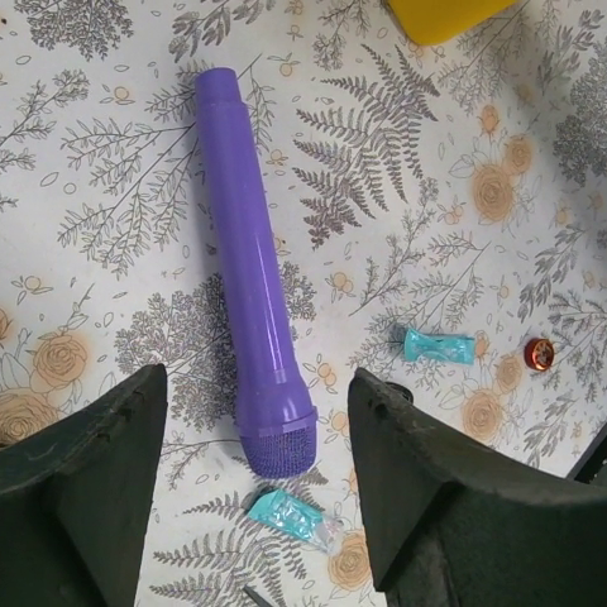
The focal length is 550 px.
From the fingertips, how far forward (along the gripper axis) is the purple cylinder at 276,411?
approximately 6.8 cm
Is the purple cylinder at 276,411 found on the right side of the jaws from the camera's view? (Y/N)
Y
